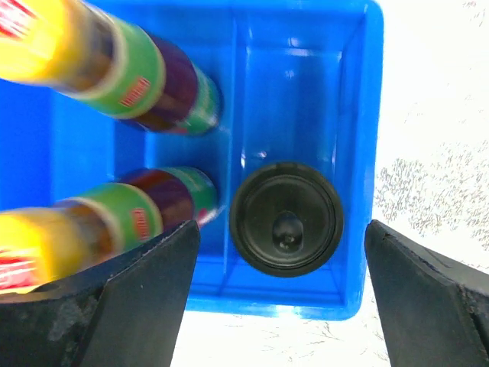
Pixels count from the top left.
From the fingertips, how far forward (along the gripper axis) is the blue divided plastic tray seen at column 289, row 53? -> Around 177mm
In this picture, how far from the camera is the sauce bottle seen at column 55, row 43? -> Around 91mm
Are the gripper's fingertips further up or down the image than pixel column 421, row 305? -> Up
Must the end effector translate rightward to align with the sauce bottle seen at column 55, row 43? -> No
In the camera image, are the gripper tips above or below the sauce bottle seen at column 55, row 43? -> Below
